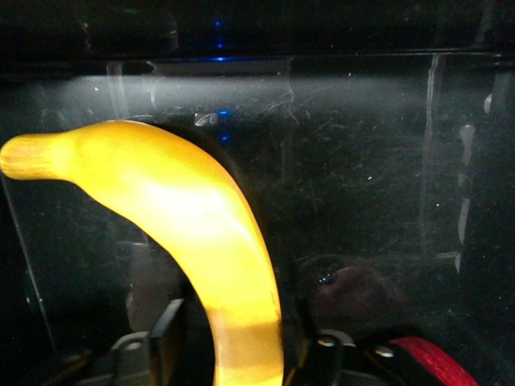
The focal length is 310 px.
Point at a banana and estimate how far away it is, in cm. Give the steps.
Pixel: (192, 242)
Edge pixels: (72, 130), (281, 339)
Size in pixels = √((281 − 72)² + (339 − 130)²) = 296 px
True size ≈ 11.9 cm
Distance from the camera = focal length × true size / size in pixels = 310 × 11.9 / 296 = 12.5 cm
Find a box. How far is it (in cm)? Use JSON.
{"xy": [377, 177], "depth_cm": 15.2}
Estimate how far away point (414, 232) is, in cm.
16.4
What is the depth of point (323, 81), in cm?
13.6
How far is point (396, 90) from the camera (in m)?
0.140
